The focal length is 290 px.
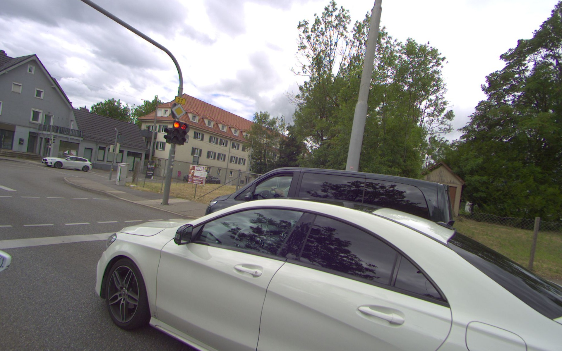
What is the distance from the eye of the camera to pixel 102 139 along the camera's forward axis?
38.7 m

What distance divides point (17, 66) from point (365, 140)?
4163cm

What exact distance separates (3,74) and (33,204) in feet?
120

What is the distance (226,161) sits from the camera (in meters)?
59.9

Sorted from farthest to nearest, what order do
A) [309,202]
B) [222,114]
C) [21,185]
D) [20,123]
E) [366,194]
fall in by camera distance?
[222,114] > [20,123] > [21,185] > [366,194] > [309,202]

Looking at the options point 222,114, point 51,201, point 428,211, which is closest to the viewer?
point 428,211

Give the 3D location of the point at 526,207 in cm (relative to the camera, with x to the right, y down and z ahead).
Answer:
(1588, 151, 1880)

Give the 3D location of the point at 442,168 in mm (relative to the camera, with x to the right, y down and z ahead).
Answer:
(12049, -1060, 21682)

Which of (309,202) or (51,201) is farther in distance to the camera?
(51,201)

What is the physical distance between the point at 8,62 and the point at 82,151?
14018 mm

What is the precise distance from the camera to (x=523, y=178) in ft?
63.0

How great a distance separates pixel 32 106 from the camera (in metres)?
35.2

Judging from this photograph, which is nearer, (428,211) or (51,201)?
(428,211)

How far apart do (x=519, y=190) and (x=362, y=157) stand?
15064 millimetres

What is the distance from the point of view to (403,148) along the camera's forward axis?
1225cm

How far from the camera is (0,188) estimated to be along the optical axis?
1029 centimetres

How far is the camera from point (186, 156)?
50.8m

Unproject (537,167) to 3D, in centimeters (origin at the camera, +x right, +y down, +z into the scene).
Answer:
(1793, -109, 2026)

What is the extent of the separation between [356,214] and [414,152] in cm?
1170

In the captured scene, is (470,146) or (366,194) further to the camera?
(470,146)

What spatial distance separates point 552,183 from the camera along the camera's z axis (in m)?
19.8

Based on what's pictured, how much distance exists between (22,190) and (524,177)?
27041mm

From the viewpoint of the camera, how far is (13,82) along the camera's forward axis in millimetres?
33445
